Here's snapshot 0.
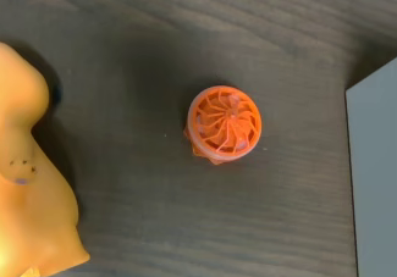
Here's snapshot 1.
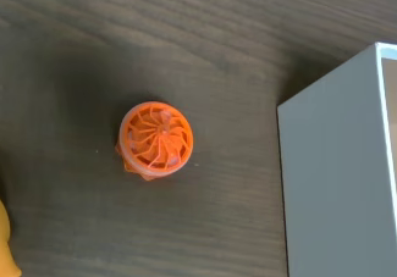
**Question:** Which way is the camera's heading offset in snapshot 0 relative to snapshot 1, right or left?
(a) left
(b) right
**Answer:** (a)

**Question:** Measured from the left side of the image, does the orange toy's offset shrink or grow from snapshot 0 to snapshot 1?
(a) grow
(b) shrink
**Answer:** (b)

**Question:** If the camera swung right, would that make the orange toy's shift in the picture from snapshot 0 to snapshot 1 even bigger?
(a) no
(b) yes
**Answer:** (b)

